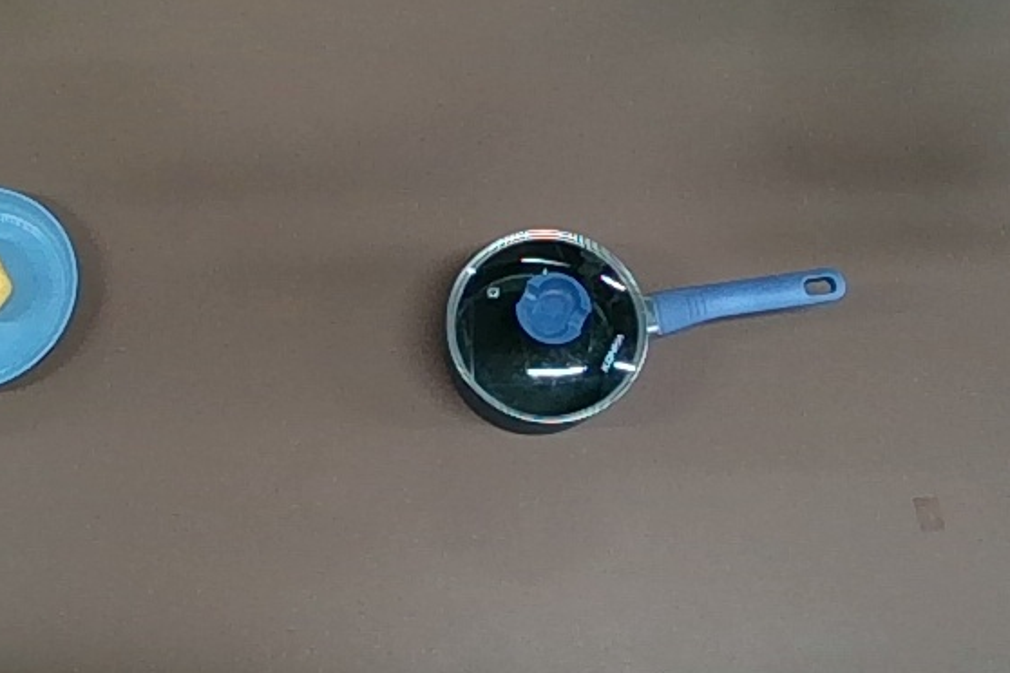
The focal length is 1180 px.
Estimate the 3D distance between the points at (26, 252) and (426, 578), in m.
0.478
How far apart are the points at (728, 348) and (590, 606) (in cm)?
27.0
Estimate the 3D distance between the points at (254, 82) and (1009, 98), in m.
0.750
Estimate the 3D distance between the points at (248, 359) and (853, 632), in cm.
57.7
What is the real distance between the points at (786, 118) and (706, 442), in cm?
34.1
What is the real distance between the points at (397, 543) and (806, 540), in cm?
35.7
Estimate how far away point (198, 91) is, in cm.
117.3
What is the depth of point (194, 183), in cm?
114.4
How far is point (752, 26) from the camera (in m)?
1.195
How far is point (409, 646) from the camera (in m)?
1.003
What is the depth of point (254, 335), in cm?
109.4
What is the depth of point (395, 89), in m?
1.177
